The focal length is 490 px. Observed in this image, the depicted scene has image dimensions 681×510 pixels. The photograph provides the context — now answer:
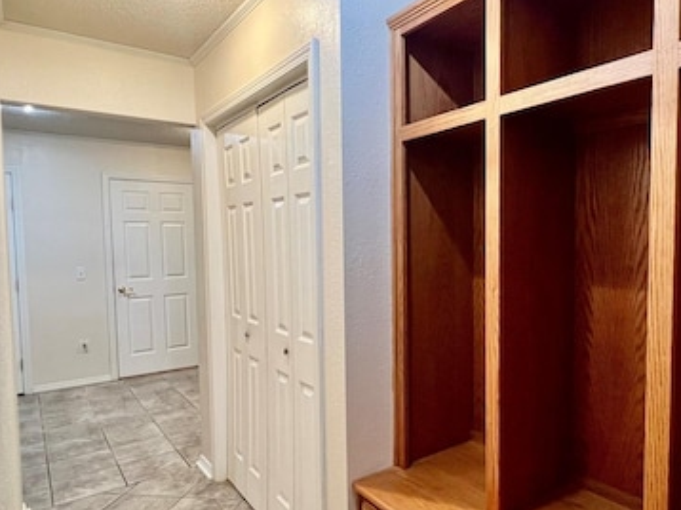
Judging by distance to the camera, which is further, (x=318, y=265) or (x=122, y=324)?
(x=122, y=324)

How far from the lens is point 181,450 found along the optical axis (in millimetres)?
3324

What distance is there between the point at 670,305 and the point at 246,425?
219 cm

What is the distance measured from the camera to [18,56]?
8.80 ft

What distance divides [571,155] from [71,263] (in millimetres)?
4622

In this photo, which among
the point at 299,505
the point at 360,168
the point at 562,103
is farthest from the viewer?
the point at 299,505

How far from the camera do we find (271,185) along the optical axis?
87.2 inches

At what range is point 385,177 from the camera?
67.2 inches

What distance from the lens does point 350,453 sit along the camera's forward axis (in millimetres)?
1642

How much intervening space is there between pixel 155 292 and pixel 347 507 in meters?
4.02

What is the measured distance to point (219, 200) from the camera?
2.78 metres

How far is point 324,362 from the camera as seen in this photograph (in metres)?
1.74

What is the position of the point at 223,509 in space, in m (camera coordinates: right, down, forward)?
(-0.57, 1.29, 2.57)

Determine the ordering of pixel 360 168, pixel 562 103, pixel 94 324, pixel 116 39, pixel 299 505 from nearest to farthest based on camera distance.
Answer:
1. pixel 562 103
2. pixel 360 168
3. pixel 299 505
4. pixel 116 39
5. pixel 94 324

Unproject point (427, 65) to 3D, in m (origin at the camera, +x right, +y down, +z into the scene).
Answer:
(0.31, -0.64, 1.68)

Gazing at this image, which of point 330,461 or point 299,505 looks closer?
point 330,461

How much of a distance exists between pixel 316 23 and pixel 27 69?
1.71 m

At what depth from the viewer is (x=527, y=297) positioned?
4.24ft

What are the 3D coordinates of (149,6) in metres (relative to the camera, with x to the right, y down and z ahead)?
(-0.82, -1.10, 2.38)

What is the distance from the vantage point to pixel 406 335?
1.65m

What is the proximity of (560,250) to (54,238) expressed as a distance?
181 inches

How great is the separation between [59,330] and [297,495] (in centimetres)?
352

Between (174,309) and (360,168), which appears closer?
(360,168)
